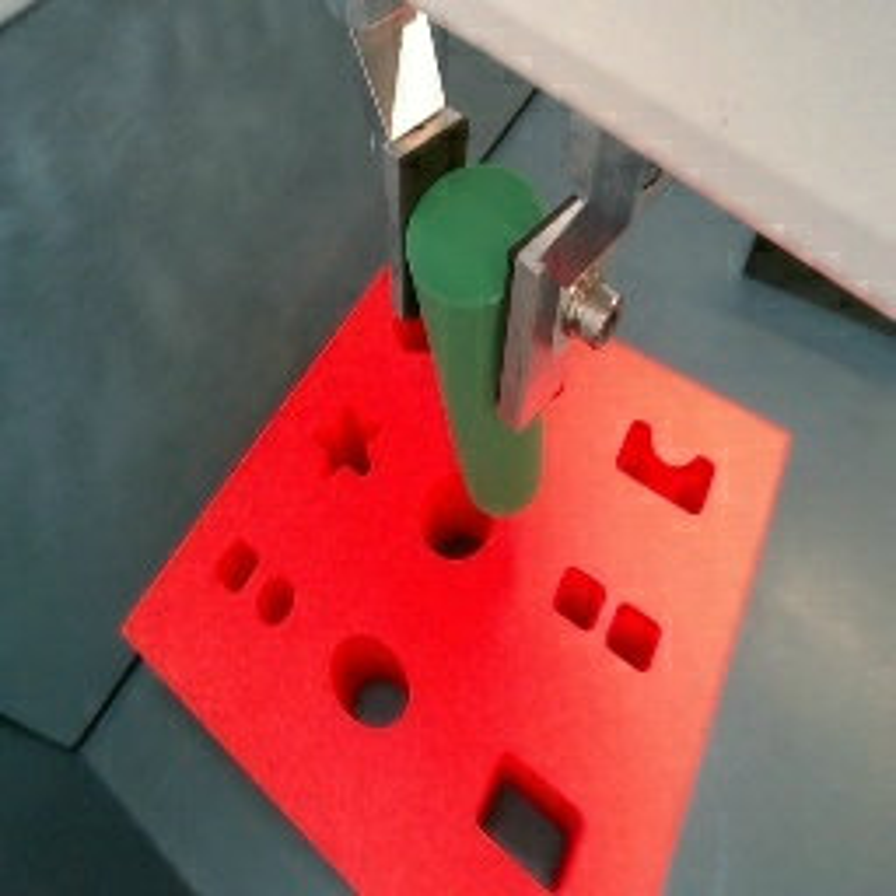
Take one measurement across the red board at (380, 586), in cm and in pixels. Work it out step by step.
Real size ≈ 24.2 cm
Opposite edges: (190, 532), (718, 684)
Size in pixels = √((718 − 190)² + (684 − 532)²) = 549 px
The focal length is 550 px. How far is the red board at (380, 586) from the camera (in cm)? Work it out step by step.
Distance = focal length × real size ÷ size in pixels = 550 × 24.2 ÷ 549 = 24.2 cm
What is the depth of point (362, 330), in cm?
31.6
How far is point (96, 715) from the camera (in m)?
0.28
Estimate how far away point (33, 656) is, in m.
0.26
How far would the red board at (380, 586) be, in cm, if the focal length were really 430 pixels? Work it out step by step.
Distance = focal length × real size ÷ size in pixels = 430 × 24.2 ÷ 549 = 19.0 cm
